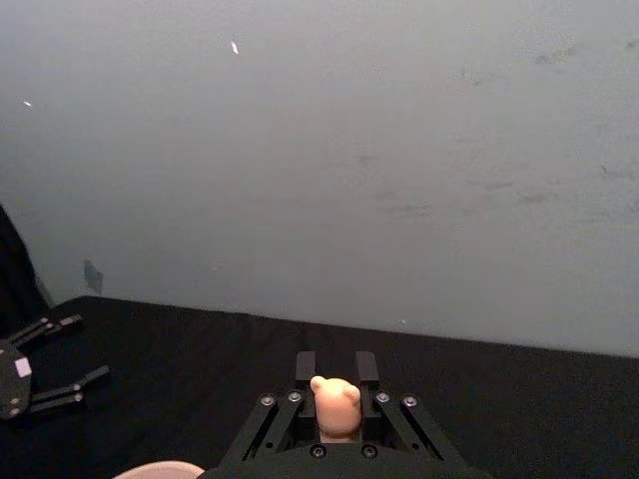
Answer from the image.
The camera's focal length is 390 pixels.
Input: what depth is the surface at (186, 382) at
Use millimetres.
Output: 495 mm.
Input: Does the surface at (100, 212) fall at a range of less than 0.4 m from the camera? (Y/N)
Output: N.
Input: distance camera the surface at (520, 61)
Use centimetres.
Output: 32.8 cm.
